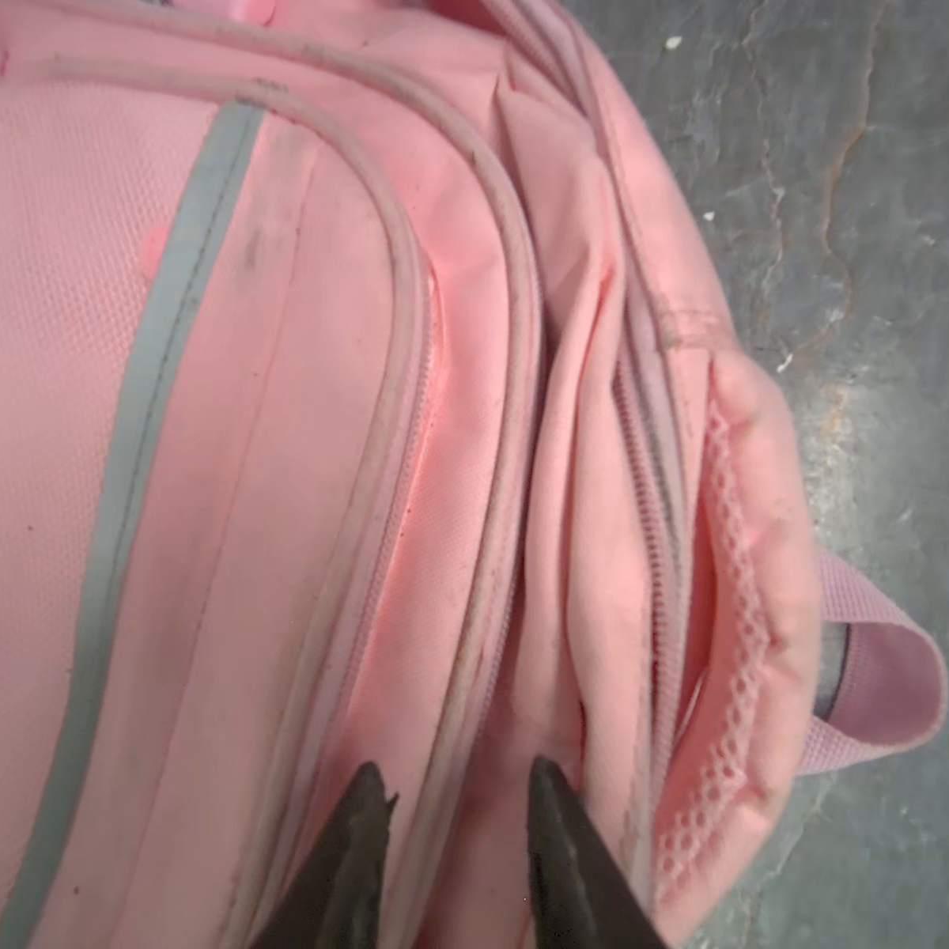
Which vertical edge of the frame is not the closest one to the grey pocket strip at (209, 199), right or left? Right.
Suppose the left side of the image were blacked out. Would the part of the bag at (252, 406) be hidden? Yes.
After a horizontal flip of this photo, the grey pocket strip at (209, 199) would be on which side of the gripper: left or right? Right.
